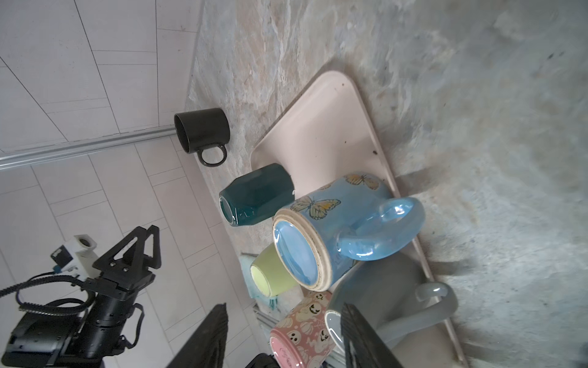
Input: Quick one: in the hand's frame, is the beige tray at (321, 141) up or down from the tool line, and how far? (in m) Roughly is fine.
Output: 0.03 metres up
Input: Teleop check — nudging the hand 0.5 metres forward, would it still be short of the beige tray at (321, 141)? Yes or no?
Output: No
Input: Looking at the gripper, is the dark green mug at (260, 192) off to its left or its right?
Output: Left
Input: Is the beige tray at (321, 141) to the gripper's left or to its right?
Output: Right
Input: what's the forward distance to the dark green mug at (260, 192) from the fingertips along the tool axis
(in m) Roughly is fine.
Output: Roughly 0.24 metres
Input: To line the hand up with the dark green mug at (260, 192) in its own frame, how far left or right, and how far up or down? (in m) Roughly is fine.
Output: 0.03 metres left, 0.05 metres down
